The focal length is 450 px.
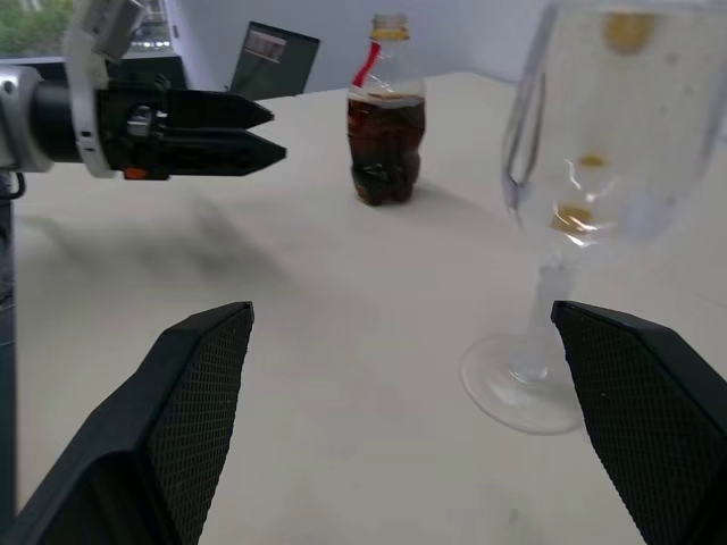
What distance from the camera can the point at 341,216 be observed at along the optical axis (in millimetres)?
393

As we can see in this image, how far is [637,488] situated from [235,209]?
1.220ft

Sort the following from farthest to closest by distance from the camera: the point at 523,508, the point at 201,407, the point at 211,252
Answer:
the point at 211,252 > the point at 523,508 > the point at 201,407

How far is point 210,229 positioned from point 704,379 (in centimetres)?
35.3

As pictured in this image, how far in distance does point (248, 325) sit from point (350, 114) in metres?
0.309

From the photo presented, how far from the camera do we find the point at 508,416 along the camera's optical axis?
22.1 cm

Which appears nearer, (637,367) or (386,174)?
(637,367)

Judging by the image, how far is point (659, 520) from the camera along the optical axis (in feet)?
0.221

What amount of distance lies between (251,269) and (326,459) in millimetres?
162

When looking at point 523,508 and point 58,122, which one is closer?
point 523,508

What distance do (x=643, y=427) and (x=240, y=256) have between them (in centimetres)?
30.2

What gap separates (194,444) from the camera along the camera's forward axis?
6.9 centimetres

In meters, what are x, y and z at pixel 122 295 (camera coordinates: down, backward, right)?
(0.015, -0.298, -0.157)

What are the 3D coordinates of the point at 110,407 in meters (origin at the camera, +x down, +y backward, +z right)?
(0.018, -0.061, -0.034)

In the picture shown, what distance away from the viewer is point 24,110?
0.836ft

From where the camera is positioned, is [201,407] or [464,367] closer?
[201,407]

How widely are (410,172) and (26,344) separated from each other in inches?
12.24

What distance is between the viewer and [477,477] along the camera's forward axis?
19.4 cm

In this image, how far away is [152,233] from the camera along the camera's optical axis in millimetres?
365

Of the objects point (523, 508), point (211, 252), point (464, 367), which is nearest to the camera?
point (523, 508)

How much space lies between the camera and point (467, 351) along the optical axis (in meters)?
0.257

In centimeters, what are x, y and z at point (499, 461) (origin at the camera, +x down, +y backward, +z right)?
(8.4, -20.0, 6.3)

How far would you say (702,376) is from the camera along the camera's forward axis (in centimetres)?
6.6
